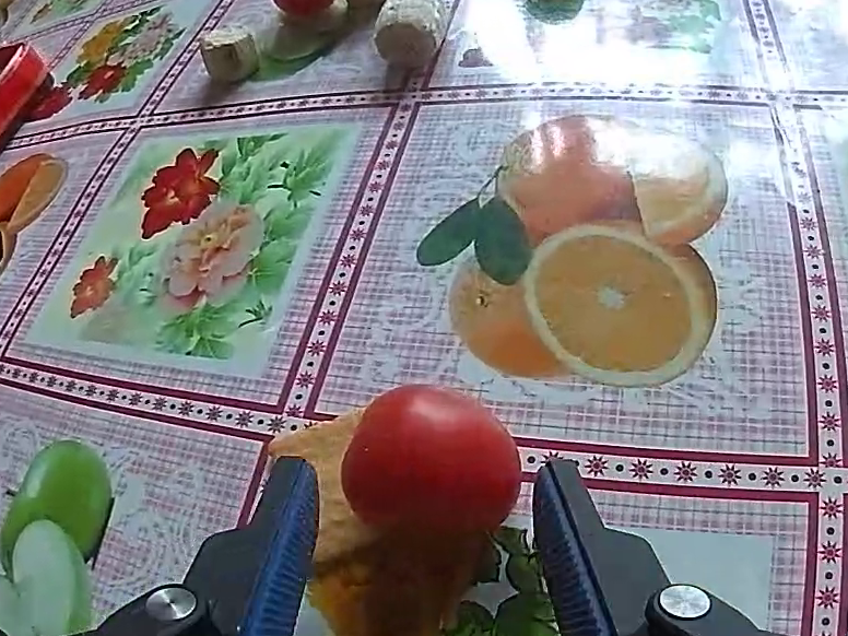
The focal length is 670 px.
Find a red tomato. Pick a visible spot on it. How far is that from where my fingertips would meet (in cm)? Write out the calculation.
Where the fingertips would meet: at (427, 486), depth ≈ 12.9 cm
Red tomato: at (431, 459), depth ≈ 11.5 cm
Forward = object depth - fingertip depth = 11.5 - 12.9 = -1.4 cm
Right of the fingertips ≈ 0.1 cm
Down from the fingertips ≈ -0.9 cm
Distance = √(forward² + right² + down²) = √((-1.4)² + 0.1² + (-0.9)²) = 1.7 cm
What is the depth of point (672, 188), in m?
0.173
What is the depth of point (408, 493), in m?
0.116
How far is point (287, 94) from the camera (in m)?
0.245
